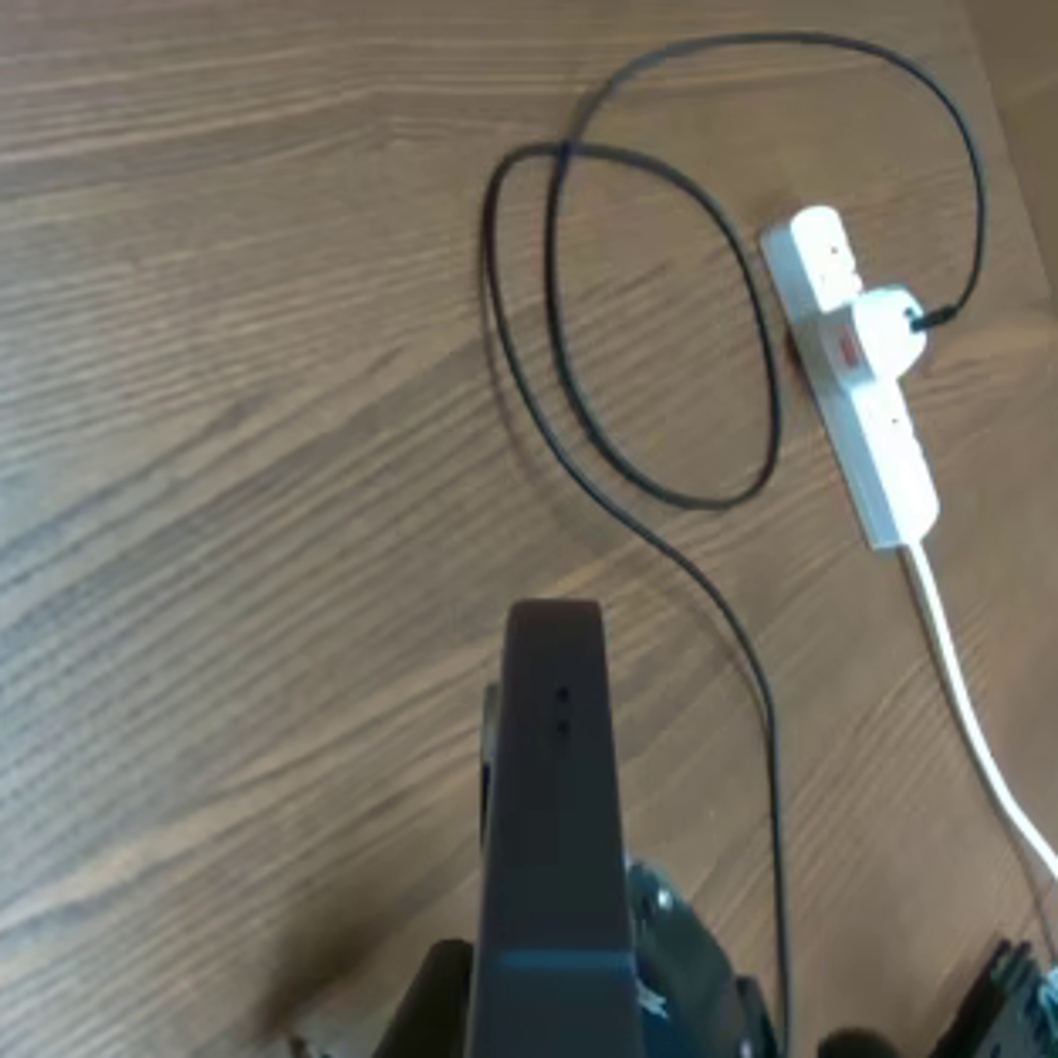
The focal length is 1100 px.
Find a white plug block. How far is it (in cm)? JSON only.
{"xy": [863, 349], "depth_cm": 61.3}
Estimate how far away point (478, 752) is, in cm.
45.6
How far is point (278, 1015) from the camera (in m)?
0.38
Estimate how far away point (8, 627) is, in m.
0.34
